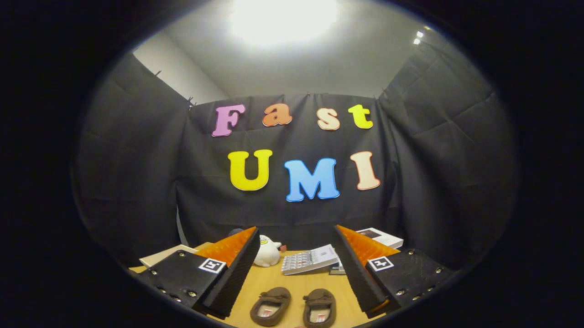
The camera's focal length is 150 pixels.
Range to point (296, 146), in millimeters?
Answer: 1045 mm
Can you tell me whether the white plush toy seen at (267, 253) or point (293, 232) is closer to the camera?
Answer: the white plush toy seen at (267, 253)
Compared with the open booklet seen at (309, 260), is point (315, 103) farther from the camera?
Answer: yes
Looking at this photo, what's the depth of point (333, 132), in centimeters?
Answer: 105.8 cm
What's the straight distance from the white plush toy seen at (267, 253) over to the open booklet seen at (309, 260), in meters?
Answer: 0.191 m
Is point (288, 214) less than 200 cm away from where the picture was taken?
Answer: yes
